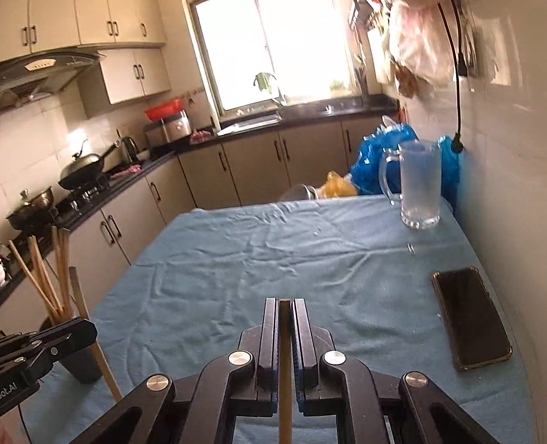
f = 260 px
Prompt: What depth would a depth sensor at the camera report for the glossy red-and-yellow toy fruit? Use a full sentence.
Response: I don't see any glossy red-and-yellow toy fruit in this image.

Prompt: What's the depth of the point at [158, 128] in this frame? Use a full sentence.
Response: From where the picture was taken, the point at [158, 128] is about 1589mm away.

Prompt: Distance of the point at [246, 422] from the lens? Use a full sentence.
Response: Relative to the camera, the point at [246, 422] sits at a depth of 220mm.

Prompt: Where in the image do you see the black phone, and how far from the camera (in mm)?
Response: [472, 317], 245mm

